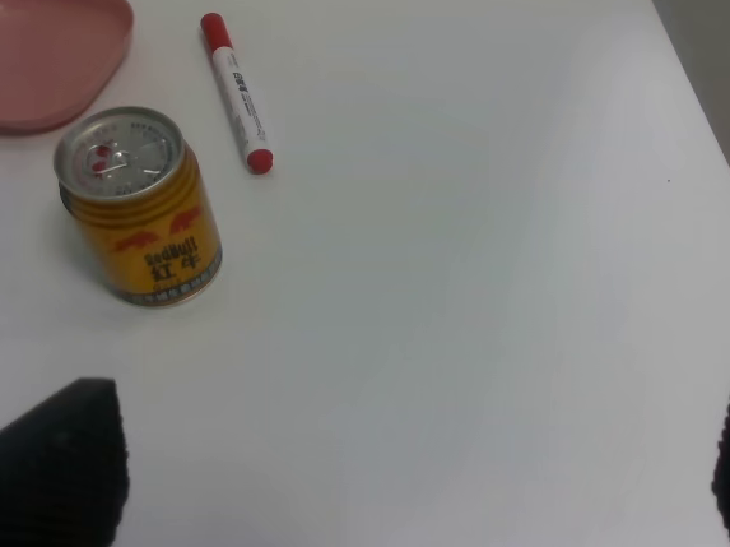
Measure how far the can is from the gripper's fingertips. -> My estimate: 30 cm.
